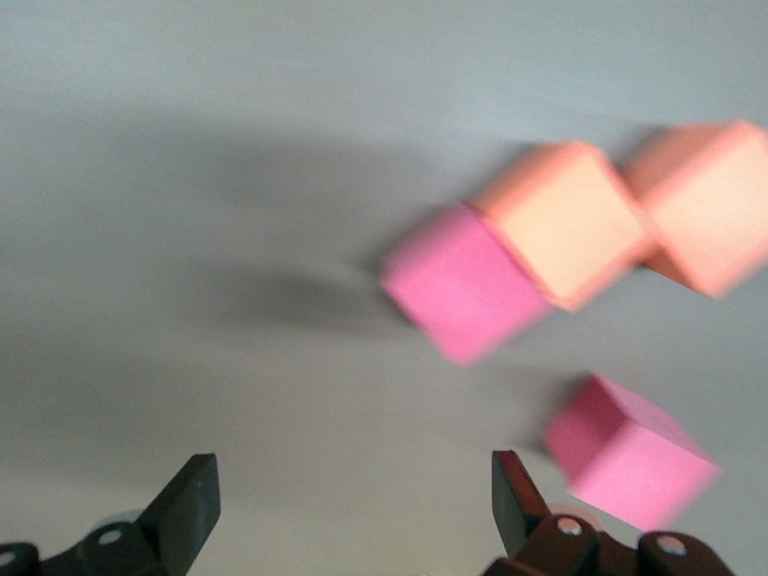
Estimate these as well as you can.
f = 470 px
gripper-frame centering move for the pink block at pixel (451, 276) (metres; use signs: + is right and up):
+0.045, +0.058
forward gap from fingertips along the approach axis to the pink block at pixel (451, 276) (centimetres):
8.0
